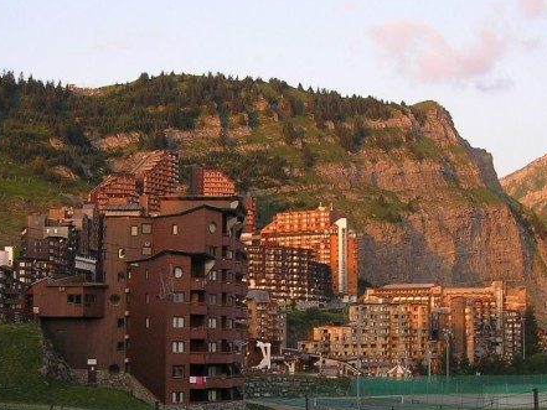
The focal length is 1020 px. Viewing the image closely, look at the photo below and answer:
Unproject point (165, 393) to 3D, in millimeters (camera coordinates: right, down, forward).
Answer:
(-7531, 13163, 71170)

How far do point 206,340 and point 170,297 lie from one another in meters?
4.05

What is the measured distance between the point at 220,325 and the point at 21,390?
17.4m

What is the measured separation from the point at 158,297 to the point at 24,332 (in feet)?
31.8

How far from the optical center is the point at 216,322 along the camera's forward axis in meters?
74.9

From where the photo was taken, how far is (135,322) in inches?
2922

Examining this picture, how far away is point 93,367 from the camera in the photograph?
7271 cm

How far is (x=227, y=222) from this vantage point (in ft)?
259

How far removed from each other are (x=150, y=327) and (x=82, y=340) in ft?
17.2

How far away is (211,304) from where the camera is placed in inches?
2940

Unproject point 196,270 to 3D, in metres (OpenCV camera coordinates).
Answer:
(-5.66, 4.85, 75.23)

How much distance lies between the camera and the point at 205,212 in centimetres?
7707

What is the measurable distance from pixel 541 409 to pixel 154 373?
88.6ft

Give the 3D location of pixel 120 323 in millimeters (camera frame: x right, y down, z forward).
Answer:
(-11122, 8689, 74459)

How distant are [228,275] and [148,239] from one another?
724 cm

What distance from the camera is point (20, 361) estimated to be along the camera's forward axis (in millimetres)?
66053

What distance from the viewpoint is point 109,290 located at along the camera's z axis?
74.9 meters

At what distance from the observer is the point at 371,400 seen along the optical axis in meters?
78.1
